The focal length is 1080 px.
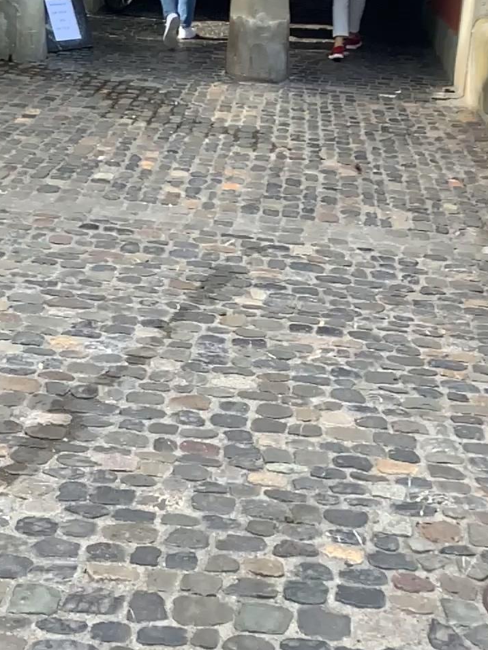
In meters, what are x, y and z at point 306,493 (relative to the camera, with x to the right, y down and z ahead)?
(0.16, 0.43, 2.78)

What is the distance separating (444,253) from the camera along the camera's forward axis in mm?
4646

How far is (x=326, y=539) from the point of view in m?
2.60

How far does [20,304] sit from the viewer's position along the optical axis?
376 cm

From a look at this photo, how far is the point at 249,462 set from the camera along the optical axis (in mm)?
2906

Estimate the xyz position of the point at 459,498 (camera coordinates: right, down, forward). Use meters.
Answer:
(0.57, 0.46, 2.83)

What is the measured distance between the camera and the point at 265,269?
4296 millimetres

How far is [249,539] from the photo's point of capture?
257 centimetres

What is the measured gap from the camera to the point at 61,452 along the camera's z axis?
9.41ft

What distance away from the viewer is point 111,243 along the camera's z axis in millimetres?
4408

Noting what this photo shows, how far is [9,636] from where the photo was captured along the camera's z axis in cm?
220

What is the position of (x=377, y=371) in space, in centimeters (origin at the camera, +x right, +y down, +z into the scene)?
(43, 15, 351)
